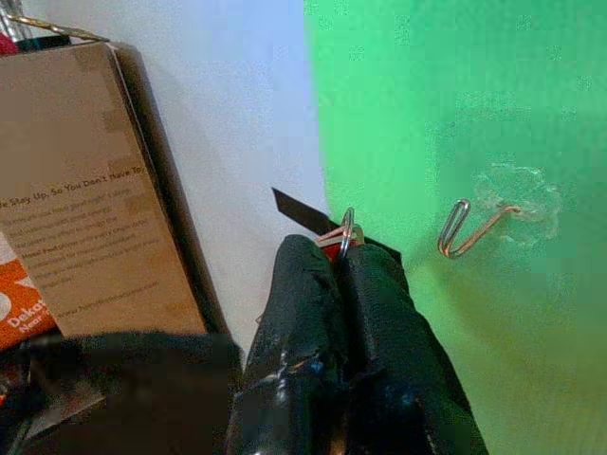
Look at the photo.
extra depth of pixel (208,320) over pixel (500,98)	466mm
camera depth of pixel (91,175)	436mm
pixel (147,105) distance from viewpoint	479mm
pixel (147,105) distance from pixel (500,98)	466mm
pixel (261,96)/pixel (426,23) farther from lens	pixel (261,96)
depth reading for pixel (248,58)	221mm
